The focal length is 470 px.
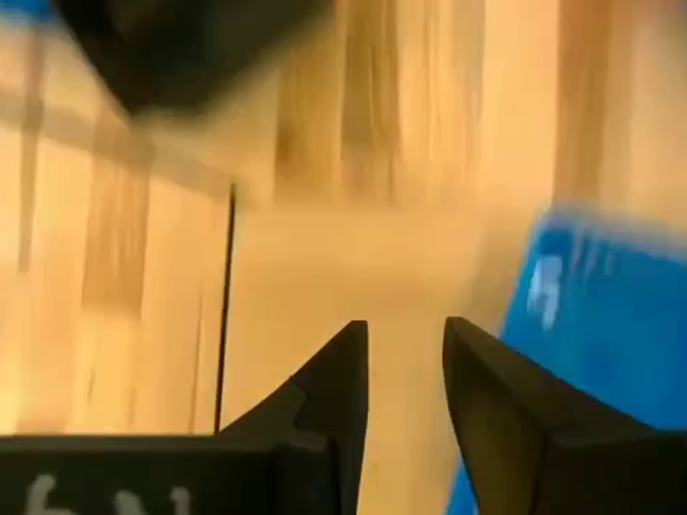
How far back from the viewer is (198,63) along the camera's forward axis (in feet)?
1.031

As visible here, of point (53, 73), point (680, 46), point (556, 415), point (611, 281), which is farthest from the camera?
point (53, 73)

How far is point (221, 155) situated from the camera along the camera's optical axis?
0.312m

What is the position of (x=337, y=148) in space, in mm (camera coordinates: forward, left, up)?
(297, 4, 70)

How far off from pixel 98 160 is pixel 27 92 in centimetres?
8.0

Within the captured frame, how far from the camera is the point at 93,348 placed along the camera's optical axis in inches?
12.66

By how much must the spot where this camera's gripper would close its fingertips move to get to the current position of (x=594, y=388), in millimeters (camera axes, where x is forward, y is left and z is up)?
(114, -110, -46)

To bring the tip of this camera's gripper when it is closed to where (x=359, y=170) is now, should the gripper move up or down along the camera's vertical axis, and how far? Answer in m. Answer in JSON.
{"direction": "up", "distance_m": 0.074}

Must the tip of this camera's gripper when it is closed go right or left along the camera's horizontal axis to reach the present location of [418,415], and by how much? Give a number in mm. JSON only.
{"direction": "right", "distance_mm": 31}

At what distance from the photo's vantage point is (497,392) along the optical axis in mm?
71

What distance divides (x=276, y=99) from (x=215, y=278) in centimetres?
12.5

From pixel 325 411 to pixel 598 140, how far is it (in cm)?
27.1

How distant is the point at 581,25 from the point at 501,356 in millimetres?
273

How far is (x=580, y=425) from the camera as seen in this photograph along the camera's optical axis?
58 millimetres

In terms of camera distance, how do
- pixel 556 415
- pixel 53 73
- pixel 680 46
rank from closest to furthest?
pixel 556 415, pixel 680 46, pixel 53 73

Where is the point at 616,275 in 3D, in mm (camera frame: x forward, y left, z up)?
(225, -136, -9)

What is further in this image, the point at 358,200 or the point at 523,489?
the point at 358,200

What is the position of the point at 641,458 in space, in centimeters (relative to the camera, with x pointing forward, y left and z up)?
(4.0, -2.7, -1.8)

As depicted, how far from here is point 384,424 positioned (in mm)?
280

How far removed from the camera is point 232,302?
30.4 cm

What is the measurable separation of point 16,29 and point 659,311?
1.509 ft

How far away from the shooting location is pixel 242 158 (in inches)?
12.17

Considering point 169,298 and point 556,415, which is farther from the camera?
point 169,298

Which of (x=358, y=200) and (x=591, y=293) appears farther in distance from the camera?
(x=358, y=200)

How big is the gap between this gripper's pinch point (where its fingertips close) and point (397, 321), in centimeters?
17.6

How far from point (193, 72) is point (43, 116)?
0.121 metres

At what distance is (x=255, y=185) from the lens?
306 millimetres
